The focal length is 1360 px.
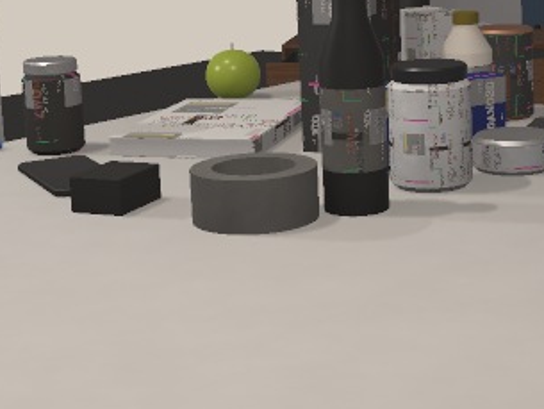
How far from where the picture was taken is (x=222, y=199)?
3.861 feet

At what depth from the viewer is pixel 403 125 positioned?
1278 millimetres

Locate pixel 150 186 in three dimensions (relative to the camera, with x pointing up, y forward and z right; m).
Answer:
(0.017, 1.305, -0.115)

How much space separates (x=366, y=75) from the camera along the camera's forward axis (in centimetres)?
118.9

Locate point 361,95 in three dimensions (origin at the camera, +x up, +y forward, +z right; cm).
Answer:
(9.6, 119.2, 7.8)

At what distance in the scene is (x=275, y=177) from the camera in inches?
46.09

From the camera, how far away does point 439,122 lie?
126.5 cm

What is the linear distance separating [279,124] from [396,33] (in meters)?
0.184

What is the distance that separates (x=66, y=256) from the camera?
3.755ft

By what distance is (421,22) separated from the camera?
5.265 feet

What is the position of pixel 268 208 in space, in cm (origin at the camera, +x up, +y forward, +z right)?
(-0.3, 117.3, -0.3)

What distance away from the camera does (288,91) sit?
1902mm

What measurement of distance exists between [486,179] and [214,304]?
0.428 meters

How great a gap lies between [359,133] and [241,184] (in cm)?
11.7

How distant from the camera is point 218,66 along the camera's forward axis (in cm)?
182.4
